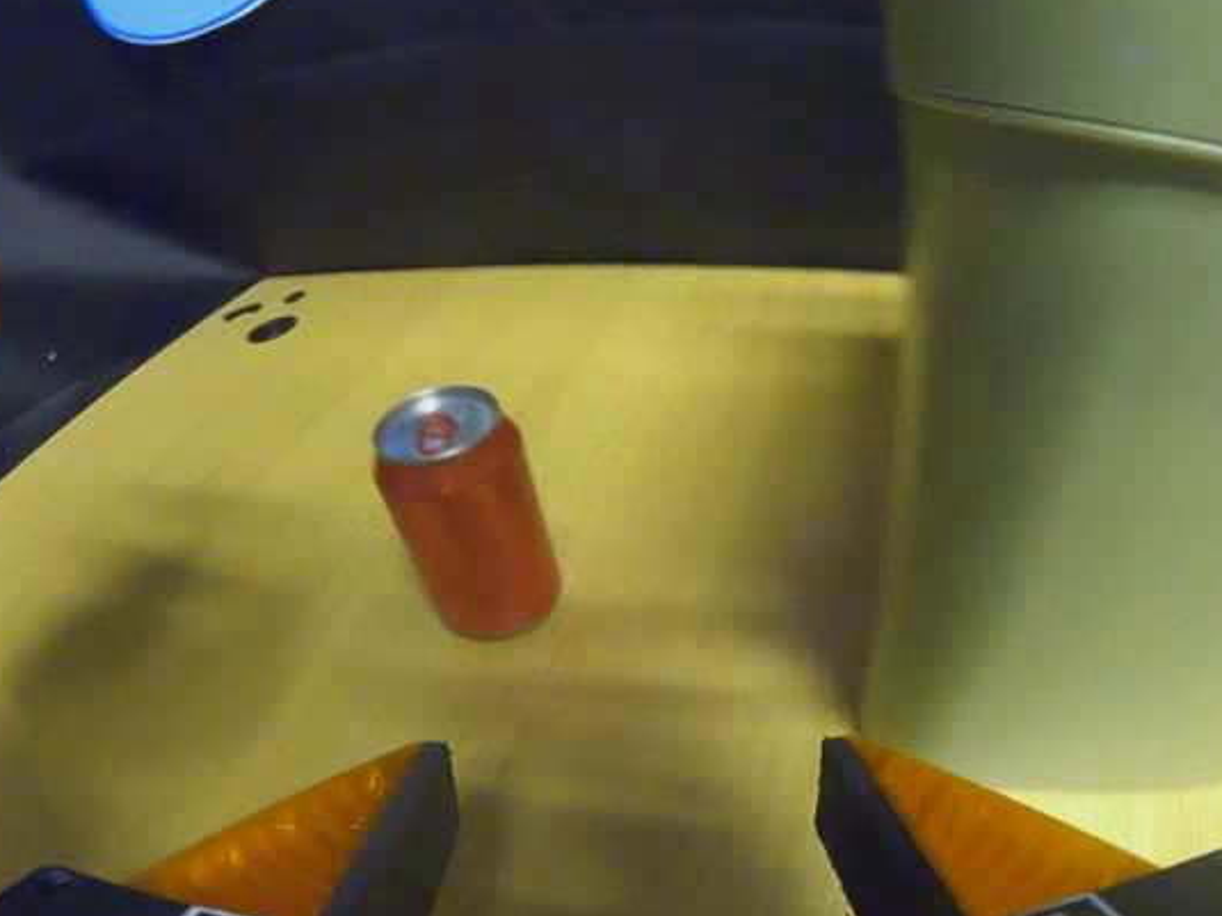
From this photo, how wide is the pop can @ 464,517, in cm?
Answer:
Around 6.0cm
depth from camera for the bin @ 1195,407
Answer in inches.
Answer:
Around 4.1in
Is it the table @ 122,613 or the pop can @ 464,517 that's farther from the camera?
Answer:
The table
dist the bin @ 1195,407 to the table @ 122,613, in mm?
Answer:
Around 496mm
